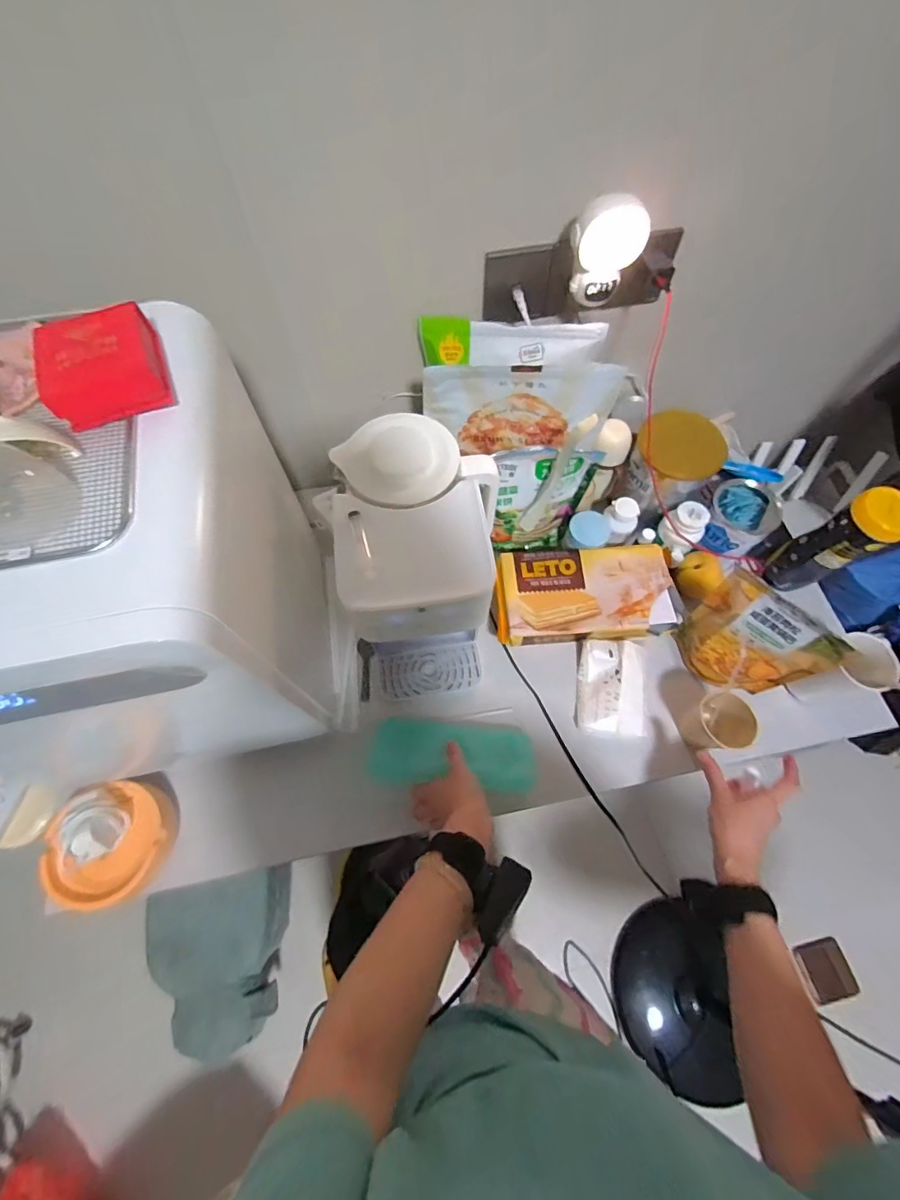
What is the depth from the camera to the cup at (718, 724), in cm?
63.8
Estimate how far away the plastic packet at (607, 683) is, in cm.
70.2
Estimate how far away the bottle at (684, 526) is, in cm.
73.1
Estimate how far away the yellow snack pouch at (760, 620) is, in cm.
63.8
